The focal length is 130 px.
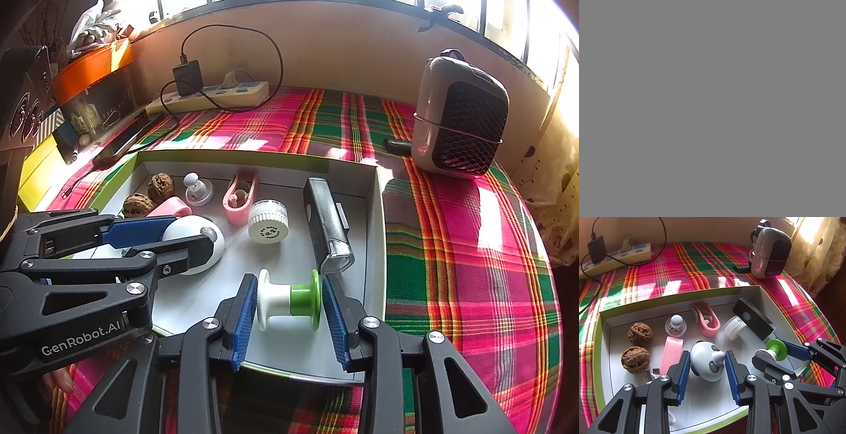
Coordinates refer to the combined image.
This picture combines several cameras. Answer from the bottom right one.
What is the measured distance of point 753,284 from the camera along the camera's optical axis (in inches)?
10.13

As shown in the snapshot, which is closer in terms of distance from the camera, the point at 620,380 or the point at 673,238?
the point at 620,380

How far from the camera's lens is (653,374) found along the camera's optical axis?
11.1cm

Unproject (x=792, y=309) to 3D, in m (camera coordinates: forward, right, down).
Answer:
(0.242, 0.185, -0.036)

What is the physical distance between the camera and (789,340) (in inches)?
6.26

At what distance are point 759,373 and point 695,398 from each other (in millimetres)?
84

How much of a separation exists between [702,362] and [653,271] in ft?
0.70

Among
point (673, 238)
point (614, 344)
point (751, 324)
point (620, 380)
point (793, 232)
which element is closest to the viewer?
point (620, 380)

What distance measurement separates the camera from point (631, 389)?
0.06 metres

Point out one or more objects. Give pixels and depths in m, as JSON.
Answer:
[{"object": "shallow white box", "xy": [606, 346], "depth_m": 0.109}, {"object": "power strip", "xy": [622, 256], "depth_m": 0.208}, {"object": "small heater", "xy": [770, 252], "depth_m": 0.209}, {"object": "pink clip", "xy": [707, 319], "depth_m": 0.156}, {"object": "white round cap", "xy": [735, 327], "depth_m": 0.144}, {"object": "white panda toy", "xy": [705, 359], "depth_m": 0.112}]

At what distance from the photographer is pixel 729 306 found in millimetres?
196

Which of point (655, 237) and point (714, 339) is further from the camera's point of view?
point (655, 237)

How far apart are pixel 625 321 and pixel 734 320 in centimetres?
14.1

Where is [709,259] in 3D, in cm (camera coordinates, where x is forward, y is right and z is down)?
(29.5, -0.6, -17.4)

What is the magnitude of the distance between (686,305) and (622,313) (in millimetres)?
86

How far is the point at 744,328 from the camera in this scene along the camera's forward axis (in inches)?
5.89

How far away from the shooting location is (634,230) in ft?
0.79

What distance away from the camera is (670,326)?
0.14 meters
